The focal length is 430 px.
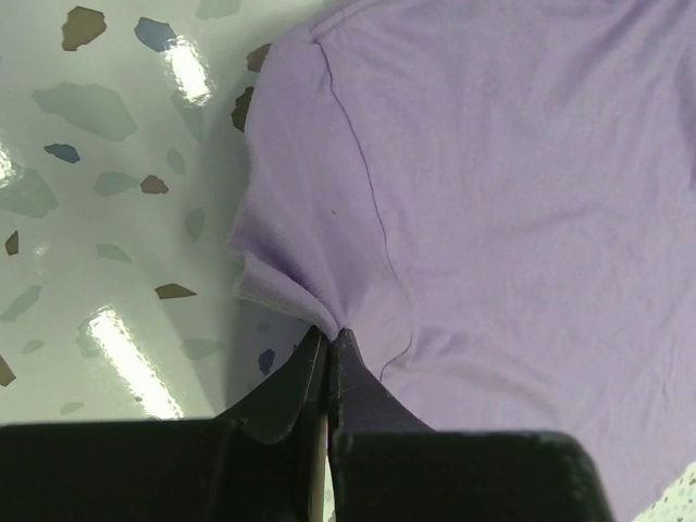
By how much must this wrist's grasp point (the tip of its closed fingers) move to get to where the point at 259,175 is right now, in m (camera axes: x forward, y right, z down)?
(0.045, -0.036, -0.065)

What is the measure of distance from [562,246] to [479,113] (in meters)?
0.135

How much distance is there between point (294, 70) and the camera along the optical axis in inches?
7.88

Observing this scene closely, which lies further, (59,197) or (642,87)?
(642,87)

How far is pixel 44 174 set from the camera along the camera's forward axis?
16.7 cm

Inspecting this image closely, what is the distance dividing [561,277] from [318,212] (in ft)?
0.723

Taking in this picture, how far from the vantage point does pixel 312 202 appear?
22.1cm

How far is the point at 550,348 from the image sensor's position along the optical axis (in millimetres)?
356

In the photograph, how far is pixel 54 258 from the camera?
0.177 metres

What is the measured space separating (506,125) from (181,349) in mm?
233

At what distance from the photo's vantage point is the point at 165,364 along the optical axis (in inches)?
8.36

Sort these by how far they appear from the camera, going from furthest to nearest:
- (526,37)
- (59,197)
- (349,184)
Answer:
(526,37), (349,184), (59,197)

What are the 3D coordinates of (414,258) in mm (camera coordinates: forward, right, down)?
(268, 38, -4)

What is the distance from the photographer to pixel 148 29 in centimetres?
17.0

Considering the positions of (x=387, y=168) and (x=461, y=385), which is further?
(x=461, y=385)

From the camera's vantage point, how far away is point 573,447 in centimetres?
3.3

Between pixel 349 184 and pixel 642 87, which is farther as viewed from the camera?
pixel 642 87

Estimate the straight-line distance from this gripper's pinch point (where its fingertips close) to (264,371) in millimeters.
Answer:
107

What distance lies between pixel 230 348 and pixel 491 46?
22.8 cm

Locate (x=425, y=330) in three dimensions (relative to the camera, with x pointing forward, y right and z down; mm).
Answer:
(287, 48, 44)

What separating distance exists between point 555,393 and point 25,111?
1.357ft

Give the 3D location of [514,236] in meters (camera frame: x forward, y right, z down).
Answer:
(0.301, 0.114, -0.020)

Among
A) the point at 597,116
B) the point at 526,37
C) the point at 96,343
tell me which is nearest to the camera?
the point at 96,343

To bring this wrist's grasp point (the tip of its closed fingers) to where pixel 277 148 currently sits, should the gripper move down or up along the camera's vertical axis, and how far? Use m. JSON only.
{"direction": "up", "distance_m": 0.080}

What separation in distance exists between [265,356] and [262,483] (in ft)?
0.632

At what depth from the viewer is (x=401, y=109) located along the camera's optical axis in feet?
0.767

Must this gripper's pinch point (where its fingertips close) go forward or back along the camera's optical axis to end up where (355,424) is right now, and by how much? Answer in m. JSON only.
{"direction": "back", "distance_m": 0.114}
